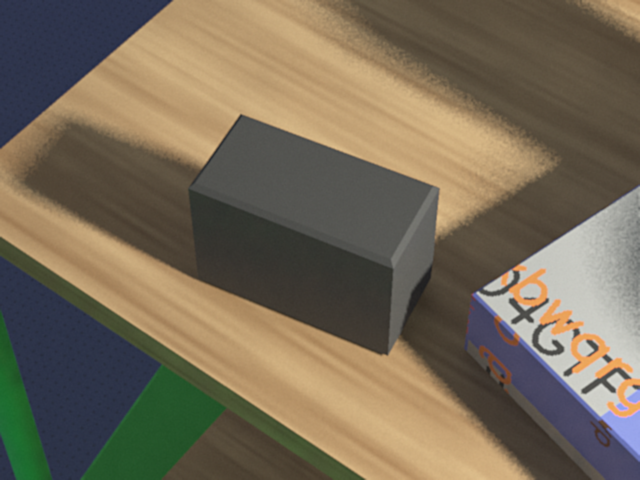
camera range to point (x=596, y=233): 0.40 metres
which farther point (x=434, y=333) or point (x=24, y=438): point (x=24, y=438)
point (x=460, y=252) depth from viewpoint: 0.43 metres
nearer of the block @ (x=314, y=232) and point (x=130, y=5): the block @ (x=314, y=232)
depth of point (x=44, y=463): 0.57 metres
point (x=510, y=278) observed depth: 0.39 metres
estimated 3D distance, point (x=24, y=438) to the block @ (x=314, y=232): 0.21 metres
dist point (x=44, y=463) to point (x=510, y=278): 0.25 metres
